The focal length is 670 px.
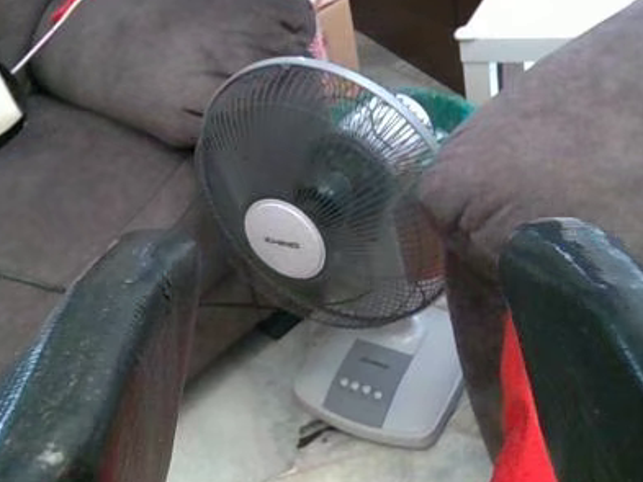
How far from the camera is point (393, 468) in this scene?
0.94m

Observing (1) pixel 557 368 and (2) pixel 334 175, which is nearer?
(1) pixel 557 368

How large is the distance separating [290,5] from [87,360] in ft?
2.85

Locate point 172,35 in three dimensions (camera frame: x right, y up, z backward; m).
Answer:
(-0.198, 0.273, -0.859)

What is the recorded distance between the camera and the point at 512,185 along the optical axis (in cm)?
47.3

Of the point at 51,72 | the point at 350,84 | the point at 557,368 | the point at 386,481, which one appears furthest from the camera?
the point at 51,72

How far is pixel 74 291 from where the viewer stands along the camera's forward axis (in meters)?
0.08

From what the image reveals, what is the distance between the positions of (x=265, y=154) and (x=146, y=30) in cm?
32.2

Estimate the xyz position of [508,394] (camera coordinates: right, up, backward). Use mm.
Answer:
(143, -118, -515)

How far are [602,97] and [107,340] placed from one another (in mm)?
512

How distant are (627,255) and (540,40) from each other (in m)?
1.12

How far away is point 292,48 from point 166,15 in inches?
7.15

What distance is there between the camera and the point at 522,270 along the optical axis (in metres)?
0.10

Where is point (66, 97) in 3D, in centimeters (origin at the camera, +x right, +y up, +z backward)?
(-40.9, 23.0, -103.5)

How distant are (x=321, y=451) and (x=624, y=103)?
67.2cm

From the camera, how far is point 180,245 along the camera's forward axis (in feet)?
0.31

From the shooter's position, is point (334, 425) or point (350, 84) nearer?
point (350, 84)

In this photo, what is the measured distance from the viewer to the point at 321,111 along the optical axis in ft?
2.18

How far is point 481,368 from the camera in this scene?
24.99 inches

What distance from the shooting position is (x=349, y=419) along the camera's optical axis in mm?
959

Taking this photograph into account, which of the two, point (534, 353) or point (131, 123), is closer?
point (534, 353)

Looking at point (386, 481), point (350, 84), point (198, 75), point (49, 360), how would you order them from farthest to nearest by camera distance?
point (386, 481)
point (198, 75)
point (350, 84)
point (49, 360)

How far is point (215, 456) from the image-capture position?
1.00 m
